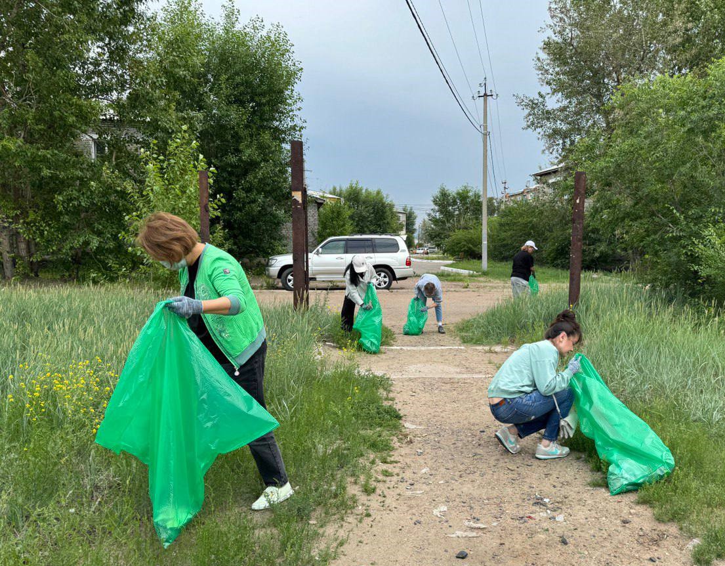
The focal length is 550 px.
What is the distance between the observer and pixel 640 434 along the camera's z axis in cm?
362

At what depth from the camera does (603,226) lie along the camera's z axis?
1042 cm

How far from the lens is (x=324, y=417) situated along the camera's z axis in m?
4.42

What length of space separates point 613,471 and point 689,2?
22.8 meters

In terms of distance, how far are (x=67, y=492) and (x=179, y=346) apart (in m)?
1.01

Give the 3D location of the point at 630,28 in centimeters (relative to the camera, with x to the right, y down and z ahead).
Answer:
(1061, -1008, 2173)

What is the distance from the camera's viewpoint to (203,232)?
825 cm

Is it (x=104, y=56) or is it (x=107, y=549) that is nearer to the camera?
(x=107, y=549)

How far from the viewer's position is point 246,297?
3045 mm

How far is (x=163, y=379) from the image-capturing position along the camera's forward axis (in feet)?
9.33

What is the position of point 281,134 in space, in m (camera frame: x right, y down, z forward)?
(-3.17, -5.81, 21.52)

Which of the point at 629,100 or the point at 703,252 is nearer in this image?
the point at 703,252

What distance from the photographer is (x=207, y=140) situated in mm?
19891

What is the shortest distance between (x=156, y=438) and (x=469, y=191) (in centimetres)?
5607

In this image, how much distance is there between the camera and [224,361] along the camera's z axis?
10.1ft

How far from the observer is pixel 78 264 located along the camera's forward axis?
16.3 m

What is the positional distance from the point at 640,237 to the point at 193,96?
50.9 feet

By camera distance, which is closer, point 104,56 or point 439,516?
point 439,516

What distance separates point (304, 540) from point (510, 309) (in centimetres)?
714

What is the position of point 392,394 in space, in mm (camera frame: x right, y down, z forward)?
(321, 1182, 5828)

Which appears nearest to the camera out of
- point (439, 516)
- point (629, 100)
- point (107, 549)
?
point (107, 549)

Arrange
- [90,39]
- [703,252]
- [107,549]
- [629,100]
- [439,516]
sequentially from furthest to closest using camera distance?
[90,39]
[629,100]
[703,252]
[439,516]
[107,549]

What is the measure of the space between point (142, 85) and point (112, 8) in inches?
76.9
